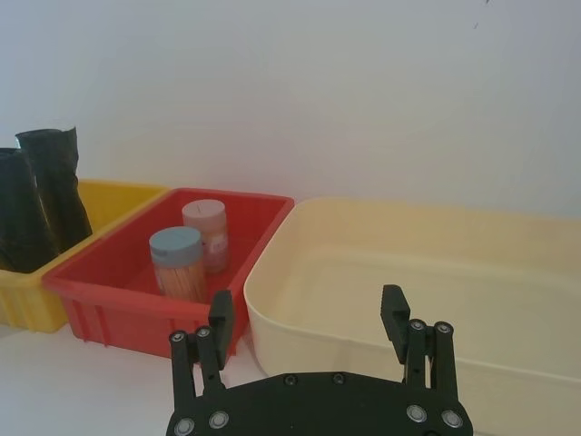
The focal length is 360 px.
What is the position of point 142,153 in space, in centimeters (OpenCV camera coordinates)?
(-25.9, -11.1, 61.7)

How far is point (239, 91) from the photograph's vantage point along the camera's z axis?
0.51m

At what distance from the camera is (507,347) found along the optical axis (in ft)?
1.07

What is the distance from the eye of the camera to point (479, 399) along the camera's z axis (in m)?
0.23

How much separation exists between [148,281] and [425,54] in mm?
424

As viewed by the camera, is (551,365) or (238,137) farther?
(238,137)

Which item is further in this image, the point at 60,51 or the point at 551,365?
the point at 60,51

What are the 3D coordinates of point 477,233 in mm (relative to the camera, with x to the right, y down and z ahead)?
(223, 19, 426)

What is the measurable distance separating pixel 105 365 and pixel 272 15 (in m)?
0.44

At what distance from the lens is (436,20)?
0.40m

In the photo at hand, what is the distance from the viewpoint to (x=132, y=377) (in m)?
0.31

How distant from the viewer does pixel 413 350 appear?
5.38 inches

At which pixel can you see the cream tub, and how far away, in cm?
(408, 263), 44.8 cm

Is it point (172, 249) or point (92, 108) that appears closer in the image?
point (172, 249)

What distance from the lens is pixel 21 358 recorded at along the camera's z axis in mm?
321

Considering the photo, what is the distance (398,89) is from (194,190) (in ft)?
0.99

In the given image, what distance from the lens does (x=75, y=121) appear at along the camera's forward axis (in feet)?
1.99

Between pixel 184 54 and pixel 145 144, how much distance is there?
173mm
